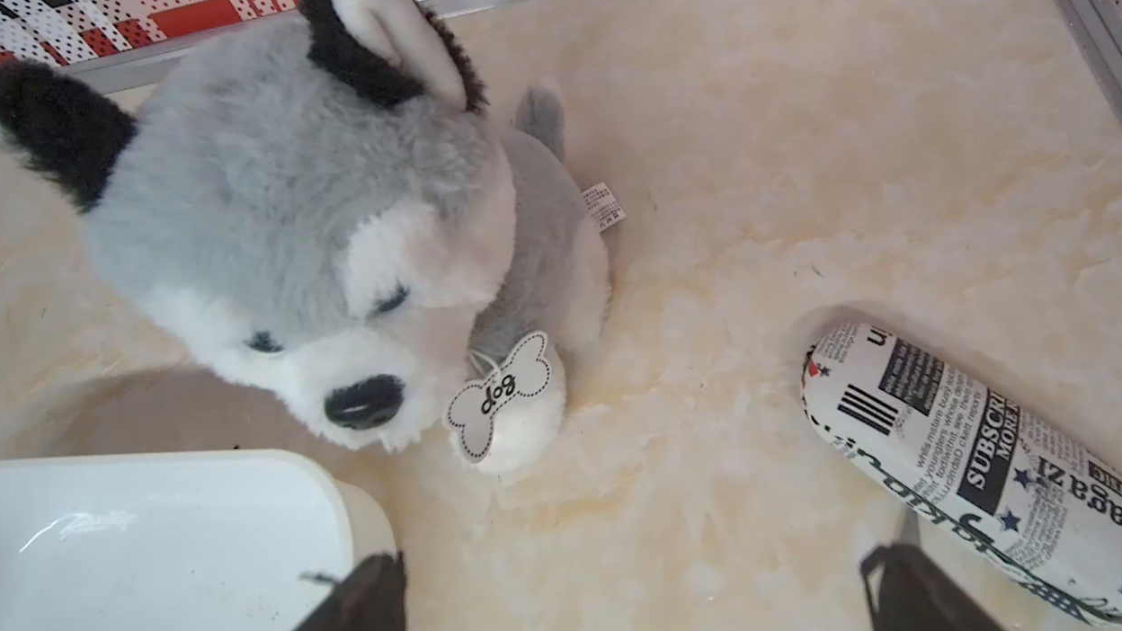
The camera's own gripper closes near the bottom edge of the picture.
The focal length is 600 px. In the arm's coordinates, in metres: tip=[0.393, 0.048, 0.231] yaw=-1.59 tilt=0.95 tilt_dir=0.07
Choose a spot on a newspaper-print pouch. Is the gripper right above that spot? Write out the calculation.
Newspaper-print pouch: at (987, 472)
Going straight down, the gripper lands at: (695, 594)
Error right in the image ≈ 0.127 m
Error up in the image ≈ 0.044 m
Image right, in the arm's axes = (cos(yaw), sin(yaw)) = (cos(-1.59), sin(-1.59)) = (-0.019, -1.000)
Image up, in the arm's axes = (-sin(yaw), cos(yaw)) = (1.000, -0.019)
Move = error right × image right + error up × image up = 0.127 × (-0.019, -1.000) + 0.044 × (1.000, -0.019) = (0.042, -0.128) m
New position = tip + move = (0.393, 0.048) + (0.042, -0.128) = (0.435, -0.080) m
Distance to move = √(0.042² + (-0.128)²) = 0.135 m
Lined up (within 0.02 m)? 0.135 ≥ 0.02, so no
